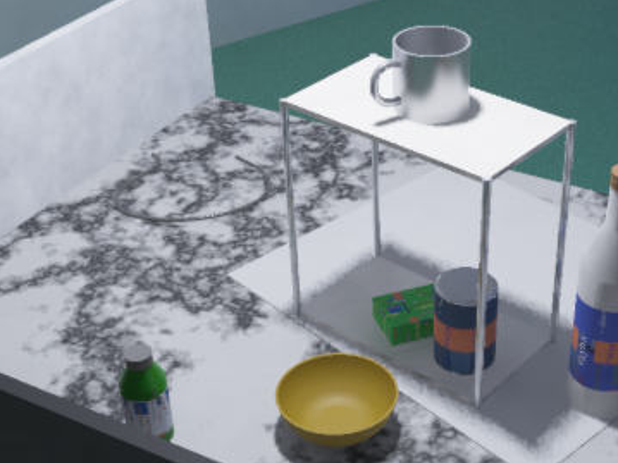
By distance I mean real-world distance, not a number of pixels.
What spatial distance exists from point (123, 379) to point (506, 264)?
56.8 cm

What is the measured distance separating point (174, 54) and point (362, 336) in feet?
2.318

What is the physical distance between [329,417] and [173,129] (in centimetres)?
76.8

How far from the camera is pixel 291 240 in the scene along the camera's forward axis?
55.59 inches

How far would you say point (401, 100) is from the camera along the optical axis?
4.113 feet

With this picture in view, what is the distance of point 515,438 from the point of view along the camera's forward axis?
1265 mm

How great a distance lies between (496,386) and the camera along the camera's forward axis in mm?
1329

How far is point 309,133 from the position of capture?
1.896 metres

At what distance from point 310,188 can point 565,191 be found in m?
0.545

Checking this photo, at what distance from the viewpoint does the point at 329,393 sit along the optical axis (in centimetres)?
133.4

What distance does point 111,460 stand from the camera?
45.21 inches

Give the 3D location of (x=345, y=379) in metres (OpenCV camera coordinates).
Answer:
(0.042, 0.172, 1.336)

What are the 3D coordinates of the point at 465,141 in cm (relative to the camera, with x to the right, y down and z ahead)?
(16.6, -9.5, 121.2)

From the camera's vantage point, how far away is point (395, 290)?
1499 millimetres

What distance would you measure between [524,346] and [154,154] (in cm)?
73.4

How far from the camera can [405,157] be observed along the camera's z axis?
1814mm

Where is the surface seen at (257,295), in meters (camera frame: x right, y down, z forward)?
(-0.068, 0.084, 1.519)
